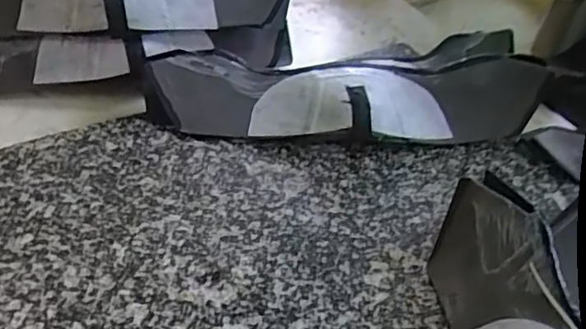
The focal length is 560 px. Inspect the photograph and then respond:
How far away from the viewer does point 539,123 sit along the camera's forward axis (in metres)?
0.48

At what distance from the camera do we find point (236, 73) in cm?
43.6

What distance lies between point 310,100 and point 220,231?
122 mm

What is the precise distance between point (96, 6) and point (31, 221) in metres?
0.17

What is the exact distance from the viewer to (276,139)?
0.41 metres

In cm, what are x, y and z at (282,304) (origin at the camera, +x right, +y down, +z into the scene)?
(-0.6, 8.1, 32.5)

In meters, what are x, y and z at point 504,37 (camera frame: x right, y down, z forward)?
(0.187, -0.113, 0.500)

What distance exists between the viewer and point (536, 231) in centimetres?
30.5

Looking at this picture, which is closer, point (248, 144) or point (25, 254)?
point (25, 254)

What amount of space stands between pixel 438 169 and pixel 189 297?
20.3 cm

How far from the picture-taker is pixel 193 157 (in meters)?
0.40

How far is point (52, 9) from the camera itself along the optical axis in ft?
1.43

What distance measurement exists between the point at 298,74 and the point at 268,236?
136mm

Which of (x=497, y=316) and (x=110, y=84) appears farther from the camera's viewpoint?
(x=110, y=84)

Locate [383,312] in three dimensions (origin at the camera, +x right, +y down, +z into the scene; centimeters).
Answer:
(5.3, 8.6, 32.7)

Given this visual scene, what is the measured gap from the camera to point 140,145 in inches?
16.04

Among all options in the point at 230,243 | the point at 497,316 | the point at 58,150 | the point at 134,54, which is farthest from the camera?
the point at 134,54

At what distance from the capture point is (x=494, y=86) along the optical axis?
437 mm

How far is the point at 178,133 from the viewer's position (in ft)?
1.37

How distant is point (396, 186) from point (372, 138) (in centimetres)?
4.0

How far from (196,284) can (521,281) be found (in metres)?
0.18

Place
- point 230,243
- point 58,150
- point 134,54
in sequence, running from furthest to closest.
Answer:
point 134,54 > point 58,150 > point 230,243

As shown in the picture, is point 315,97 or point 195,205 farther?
point 315,97
